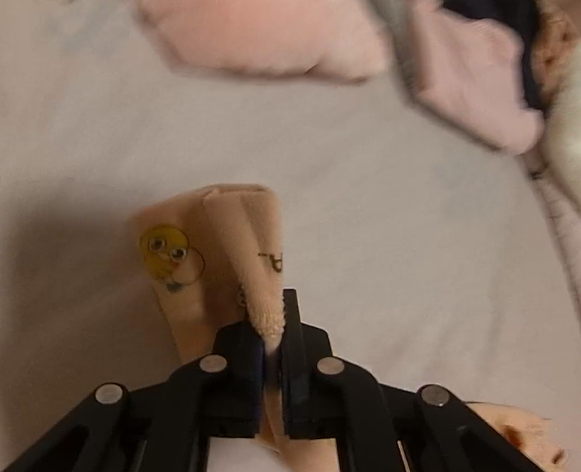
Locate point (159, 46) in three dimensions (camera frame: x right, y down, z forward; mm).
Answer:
(-85, -123, 184)

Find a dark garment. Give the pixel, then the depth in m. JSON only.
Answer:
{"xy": [495, 4], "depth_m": 0.387}

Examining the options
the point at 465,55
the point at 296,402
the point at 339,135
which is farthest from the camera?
the point at 465,55

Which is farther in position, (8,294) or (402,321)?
(402,321)

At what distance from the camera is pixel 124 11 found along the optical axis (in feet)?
0.58

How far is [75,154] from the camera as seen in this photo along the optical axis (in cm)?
13.8

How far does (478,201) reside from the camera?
32.9cm

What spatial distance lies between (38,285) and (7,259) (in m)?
0.02

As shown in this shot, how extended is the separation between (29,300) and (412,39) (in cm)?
39.0

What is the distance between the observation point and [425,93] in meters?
0.29

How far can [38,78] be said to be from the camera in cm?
13.5

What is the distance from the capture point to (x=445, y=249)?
26.5 centimetres

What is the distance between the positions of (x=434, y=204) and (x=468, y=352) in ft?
0.43

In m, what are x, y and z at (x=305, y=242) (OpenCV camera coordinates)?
(0.009, 0.004, 0.194)

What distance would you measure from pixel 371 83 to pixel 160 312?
10.64 inches

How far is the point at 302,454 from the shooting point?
0.445 feet

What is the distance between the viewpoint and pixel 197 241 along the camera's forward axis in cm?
11.0

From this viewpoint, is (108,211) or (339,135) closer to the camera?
(108,211)
